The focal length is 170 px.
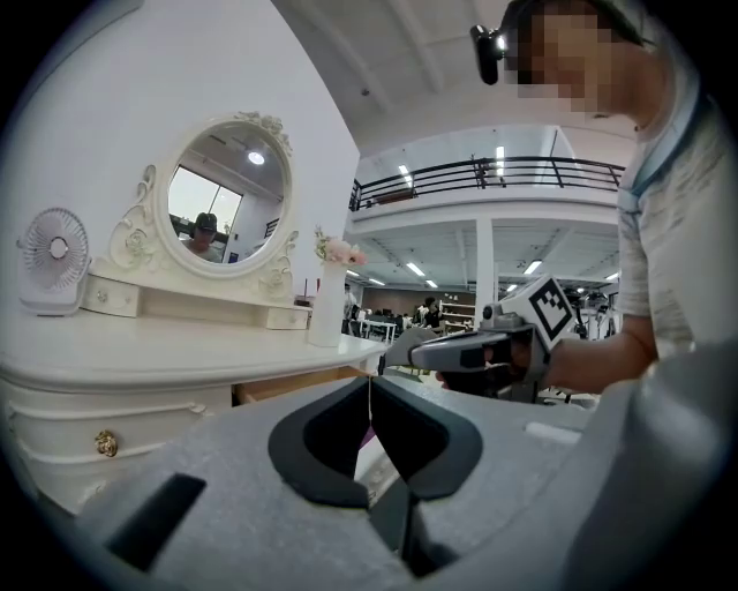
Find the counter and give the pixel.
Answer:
(173, 352)

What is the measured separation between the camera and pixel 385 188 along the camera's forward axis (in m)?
3.45

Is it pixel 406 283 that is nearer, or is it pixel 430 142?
pixel 430 142

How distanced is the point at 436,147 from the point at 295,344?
438.0cm

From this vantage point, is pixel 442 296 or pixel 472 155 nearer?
pixel 472 155

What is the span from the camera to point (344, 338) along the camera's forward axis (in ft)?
2.02

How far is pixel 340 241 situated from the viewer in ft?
1.60

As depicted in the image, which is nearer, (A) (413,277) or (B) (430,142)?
(B) (430,142)

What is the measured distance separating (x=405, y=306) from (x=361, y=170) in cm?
408.4

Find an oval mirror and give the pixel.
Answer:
(225, 196)

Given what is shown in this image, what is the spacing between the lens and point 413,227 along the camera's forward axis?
9.810 ft

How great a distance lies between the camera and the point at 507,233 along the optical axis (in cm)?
251.8

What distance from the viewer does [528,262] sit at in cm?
323.5

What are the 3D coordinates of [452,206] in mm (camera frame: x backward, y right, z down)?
(-2473, 1333, -1392)

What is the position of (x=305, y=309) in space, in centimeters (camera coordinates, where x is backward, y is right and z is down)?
(-65.1, -24.9, 6.6)

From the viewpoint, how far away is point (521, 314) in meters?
0.15

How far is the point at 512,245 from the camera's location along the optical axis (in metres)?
2.80

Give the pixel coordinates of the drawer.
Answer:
[302, 386]

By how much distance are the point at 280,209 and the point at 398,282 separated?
4740 millimetres

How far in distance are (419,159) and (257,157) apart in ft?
12.58
